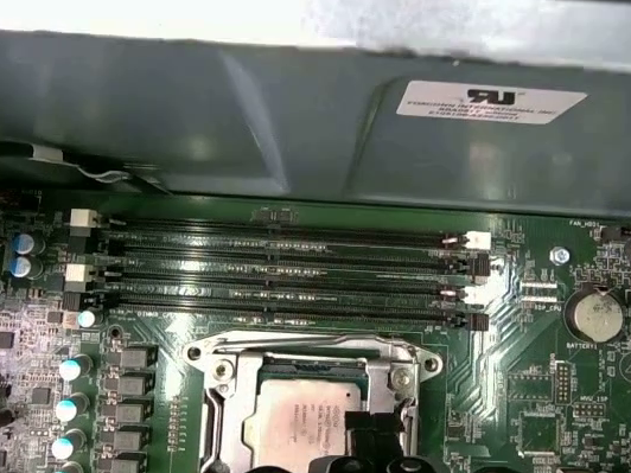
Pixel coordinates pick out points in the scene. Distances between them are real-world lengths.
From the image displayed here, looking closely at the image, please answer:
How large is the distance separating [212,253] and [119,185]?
4.6 cm

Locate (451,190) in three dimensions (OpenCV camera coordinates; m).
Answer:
(0.046, -0.016, 0.158)

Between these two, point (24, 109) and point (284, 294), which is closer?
point (24, 109)

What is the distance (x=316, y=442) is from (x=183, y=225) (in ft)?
0.325

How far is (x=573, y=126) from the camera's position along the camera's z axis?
0.298ft

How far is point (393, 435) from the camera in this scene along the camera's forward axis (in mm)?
136

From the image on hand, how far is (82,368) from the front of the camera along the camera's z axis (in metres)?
0.182

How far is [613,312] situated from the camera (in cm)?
18.2

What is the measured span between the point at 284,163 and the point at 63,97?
58mm

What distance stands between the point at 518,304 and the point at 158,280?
0.146 m

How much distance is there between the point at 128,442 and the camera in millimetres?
179

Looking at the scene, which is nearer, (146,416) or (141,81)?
(141,81)

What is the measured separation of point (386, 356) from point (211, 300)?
72 millimetres

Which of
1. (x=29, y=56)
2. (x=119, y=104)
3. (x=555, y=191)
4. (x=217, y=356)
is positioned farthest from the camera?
(x=217, y=356)

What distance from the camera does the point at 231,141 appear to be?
131 millimetres

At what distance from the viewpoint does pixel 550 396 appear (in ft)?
0.608

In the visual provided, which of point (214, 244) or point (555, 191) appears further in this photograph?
point (214, 244)

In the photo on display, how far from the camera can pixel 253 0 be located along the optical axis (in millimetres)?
44

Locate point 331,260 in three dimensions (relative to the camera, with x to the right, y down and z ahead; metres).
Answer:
(0.007, 0.009, 0.188)

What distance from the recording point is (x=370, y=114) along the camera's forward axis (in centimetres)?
9.3

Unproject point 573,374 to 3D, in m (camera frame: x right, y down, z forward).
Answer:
(0.106, 0.056, 0.186)

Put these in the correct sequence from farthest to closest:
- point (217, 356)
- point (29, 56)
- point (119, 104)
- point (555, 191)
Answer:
point (217, 356) → point (555, 191) → point (119, 104) → point (29, 56)

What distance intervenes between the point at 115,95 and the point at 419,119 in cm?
6.5
